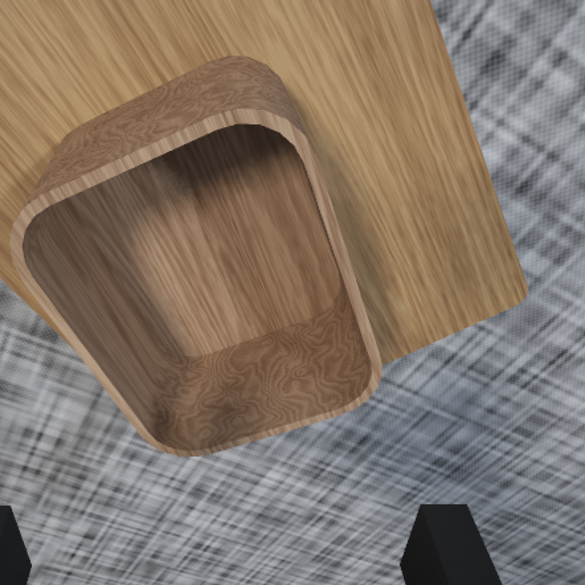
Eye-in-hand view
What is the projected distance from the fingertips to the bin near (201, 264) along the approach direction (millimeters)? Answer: about 154 mm
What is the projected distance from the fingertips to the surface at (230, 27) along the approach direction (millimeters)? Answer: about 155 mm
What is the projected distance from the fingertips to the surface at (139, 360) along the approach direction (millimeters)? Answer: about 123 mm
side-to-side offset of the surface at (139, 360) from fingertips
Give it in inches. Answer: left 1.3 in
